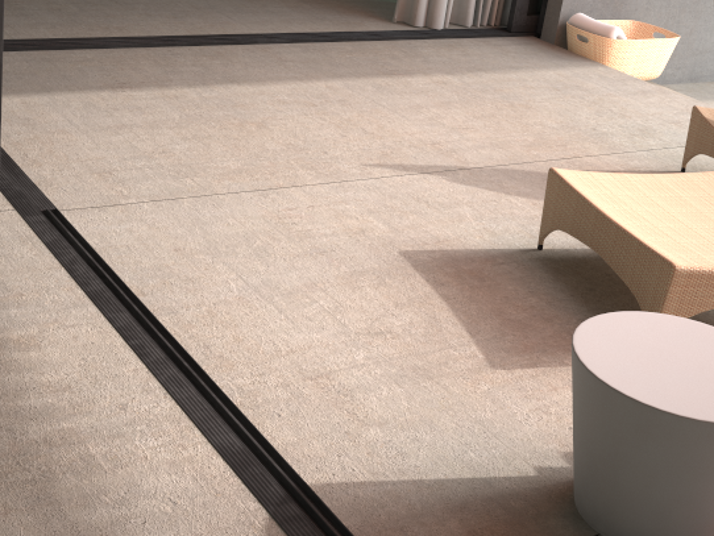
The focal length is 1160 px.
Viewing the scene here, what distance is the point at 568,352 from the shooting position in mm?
3387

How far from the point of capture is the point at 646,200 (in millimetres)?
3847

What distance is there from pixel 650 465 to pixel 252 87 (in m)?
3.37

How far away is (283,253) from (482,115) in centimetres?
203

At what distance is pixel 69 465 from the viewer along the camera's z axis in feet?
8.29

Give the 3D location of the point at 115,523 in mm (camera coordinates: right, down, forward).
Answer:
(-491, 517, 2375)

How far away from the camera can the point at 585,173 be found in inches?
157

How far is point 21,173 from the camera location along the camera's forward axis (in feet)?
13.1

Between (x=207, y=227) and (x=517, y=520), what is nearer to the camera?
(x=517, y=520)

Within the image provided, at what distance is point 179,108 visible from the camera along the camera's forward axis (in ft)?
16.2

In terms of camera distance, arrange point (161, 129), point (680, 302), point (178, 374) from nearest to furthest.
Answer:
point (178, 374), point (680, 302), point (161, 129)

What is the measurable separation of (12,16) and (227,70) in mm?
1250

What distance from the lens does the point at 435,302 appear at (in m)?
3.56

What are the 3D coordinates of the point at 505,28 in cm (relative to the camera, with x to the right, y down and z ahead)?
(92, -149, 720)

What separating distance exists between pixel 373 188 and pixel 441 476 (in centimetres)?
183

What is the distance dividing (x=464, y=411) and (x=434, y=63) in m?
3.55

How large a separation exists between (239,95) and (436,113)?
0.92 m

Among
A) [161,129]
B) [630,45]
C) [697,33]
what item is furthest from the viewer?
[697,33]

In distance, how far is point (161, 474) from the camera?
2545 mm

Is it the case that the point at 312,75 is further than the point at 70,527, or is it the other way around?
the point at 312,75

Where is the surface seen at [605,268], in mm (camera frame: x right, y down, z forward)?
(839, -3, 3991)

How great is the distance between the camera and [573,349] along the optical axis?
8.33 ft

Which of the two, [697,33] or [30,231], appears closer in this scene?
[30,231]
